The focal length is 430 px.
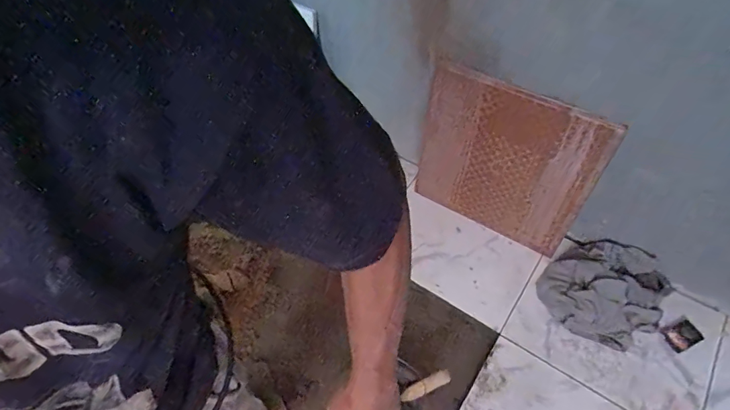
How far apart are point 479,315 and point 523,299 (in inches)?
5.35

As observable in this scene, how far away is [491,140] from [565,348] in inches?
24.01

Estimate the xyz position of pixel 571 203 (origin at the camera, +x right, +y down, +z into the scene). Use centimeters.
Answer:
(57.2, -0.5, 119.2)

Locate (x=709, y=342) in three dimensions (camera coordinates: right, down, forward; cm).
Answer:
(92.6, 37.1, 115.6)

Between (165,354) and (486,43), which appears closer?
(165,354)

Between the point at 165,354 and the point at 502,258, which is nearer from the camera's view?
the point at 165,354

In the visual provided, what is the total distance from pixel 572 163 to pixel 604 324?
455mm

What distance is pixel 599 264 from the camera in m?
1.238

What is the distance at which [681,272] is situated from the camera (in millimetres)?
1205

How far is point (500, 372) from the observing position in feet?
3.830

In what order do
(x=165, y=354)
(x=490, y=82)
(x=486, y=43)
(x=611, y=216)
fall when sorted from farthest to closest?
(x=611, y=216) > (x=490, y=82) > (x=486, y=43) > (x=165, y=354)

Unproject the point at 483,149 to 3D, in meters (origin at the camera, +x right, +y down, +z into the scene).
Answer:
(0.340, -0.161, 1.235)

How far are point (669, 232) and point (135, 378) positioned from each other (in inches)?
52.23

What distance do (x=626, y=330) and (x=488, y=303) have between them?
365 millimetres

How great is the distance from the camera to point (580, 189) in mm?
1143

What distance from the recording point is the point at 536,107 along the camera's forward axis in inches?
42.16

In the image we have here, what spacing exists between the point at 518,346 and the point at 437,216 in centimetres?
46.1

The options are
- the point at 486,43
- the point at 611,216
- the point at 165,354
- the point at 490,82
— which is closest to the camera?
the point at 165,354

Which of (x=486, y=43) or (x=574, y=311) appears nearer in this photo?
(x=486, y=43)

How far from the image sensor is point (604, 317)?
1.180 m

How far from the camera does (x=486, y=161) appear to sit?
1255 mm

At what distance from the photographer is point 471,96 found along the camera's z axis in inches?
46.12

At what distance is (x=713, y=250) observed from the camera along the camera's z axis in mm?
1172
